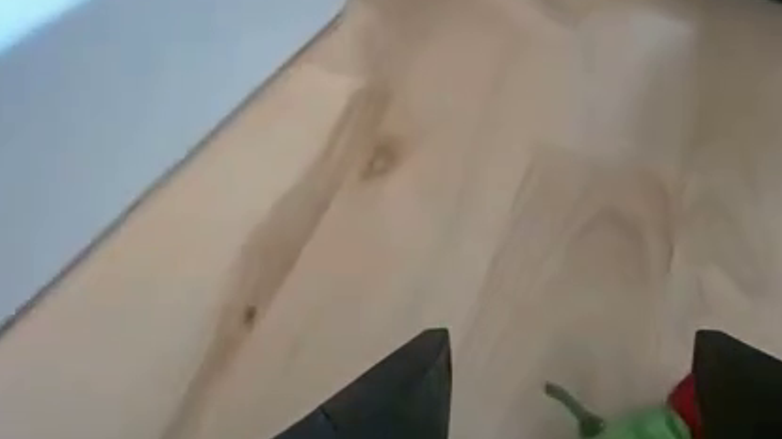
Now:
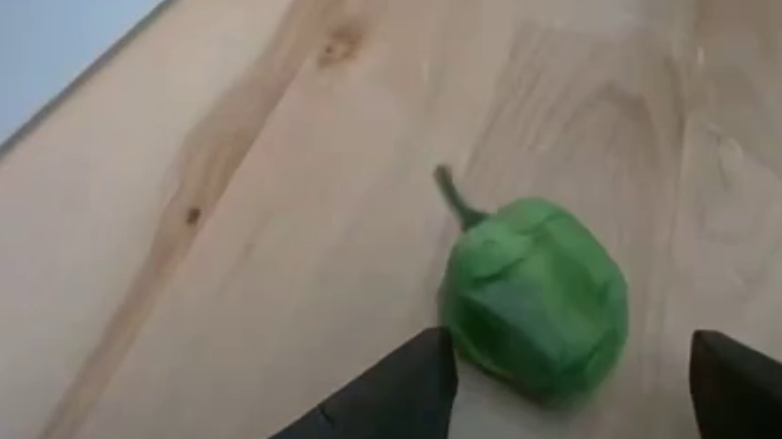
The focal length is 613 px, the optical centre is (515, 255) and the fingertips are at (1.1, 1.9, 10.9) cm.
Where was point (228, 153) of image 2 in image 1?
[280, 259]
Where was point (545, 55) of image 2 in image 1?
[555, 178]
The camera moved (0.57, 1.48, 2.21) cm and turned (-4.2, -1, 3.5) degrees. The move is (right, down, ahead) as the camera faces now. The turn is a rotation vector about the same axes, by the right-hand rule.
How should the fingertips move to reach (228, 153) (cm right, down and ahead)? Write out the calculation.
In image 1: (280, 259)
Lens distortion: small
Corrected for the turn = (280, 259) rotated by (4.2, 1, -3.5) degrees = (291, 228)
Parallax in y = 228 - 153 = 75 px
Pixels from centre = 228 - 255 = -27 px
Depth = (focal length × move down - pixels from centre × move ahead) / parallax = (613 × 1.48 - (-27) × 2.21) / 75 = (907.24 - (-59.67)) / 75 = 966.91 / 75 = 12.9 cm
Right of the camera = (x - centre x) × depth / focal length = (228 - 515) × 12.9 / 613 = -6.0 cm
Down from the camera = (y - centre y) × depth / focal length = (153 - 255) × 12.9 / 613 = -2.1 cm
From the fingertips = (right, down, depth) - fingertips = (-6.0, -2.1, 12.9) - (1.1, 1.9, 10.9) = (-7.1, -4.0, 2.0) cm
Between the fingers? no
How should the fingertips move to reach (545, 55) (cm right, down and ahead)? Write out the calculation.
In image 1: (555, 178)
Lens distortion: small
Corrected for the turn = (555, 178) rotated by (4.2, 1, -3.5) degrees = (560, 129)
Parallax in y = 129 - 55 = 74 px
Pixels from centre = 129 - 255 = -126 px
Depth = (focal length × move down - pixels from centre × move ahead) / parallax = (613 × 1.48 - (-126) × 2.21) / 74 = (907.24 - (-278.46)) / 74 = 1185.7 / 74 = 16.0 cm
Right of the camera = (x - centre x) × depth / focal length = (545 - 515) × 16.0 / 613 = 0.8 cm
Down from the camera = (y - centre y) × depth / focal length = (55 - 255) × 16.0 / 613 = -5.2 cm
From the fingertips = (right, down, depth) - fingertips = (0.8, -5.2, 16.0) - (1.1, 1.9, 10.9) = (-0.3, -7.1, 5.1) cm
Between the fingers? no
